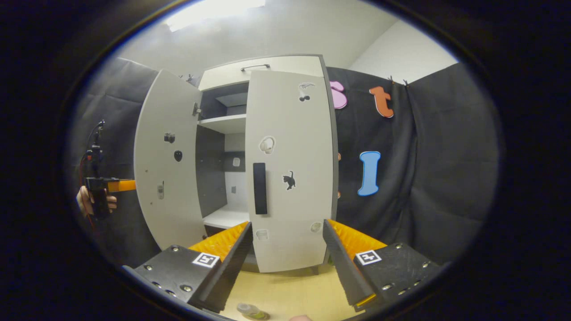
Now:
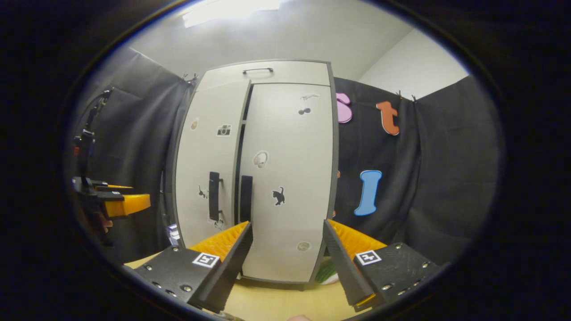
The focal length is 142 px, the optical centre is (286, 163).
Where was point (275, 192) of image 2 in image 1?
[285, 177]
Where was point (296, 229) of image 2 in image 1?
[307, 209]
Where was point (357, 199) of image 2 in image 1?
[359, 179]
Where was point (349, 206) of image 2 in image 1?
[352, 187]
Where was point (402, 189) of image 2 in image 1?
[402, 169]
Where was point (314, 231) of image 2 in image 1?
[323, 214]
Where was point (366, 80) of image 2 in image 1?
[357, 67]
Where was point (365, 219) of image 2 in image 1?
[369, 199]
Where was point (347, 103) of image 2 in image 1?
[341, 90]
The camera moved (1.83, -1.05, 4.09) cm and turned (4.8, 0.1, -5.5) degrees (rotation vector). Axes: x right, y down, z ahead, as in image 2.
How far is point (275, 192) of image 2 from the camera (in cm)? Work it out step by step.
Same point in image 1: (285, 177)
Lens distortion: small
Corrected for the turn = (285, 177) rotated by (-4.8, -0.1, 5.5) degrees = (283, 189)
Shift in x = 283 − 275 = 8 px, too small to triangulate
Depth by eye ≈ 38.2 cm
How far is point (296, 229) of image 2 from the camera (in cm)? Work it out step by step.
Same point in image 1: (307, 209)
Lens distortion: too large to triangulate
Depth by eye ≈ 37.1 cm
